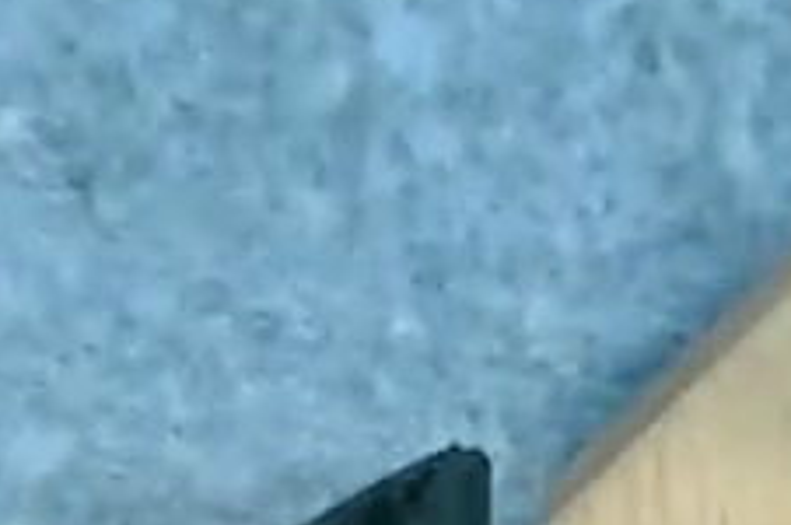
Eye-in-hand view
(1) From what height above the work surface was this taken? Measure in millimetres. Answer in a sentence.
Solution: The camera is 115 mm above the work surface.
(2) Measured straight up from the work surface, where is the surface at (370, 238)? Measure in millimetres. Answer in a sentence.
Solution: Relative to the work surface, the height of the surface at (370, 238) is 0 mm.
